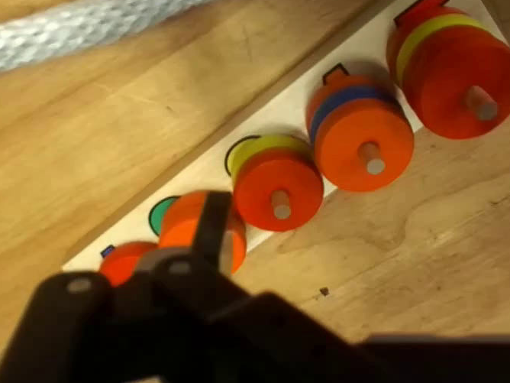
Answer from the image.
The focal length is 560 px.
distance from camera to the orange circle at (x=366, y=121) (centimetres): 20.3
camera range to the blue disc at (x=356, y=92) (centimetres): 21.1
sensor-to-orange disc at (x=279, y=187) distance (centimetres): 22.4
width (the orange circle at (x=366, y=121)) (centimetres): 3.7
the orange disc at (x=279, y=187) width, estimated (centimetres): 3.6
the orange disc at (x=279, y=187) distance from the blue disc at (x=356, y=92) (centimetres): 4.9
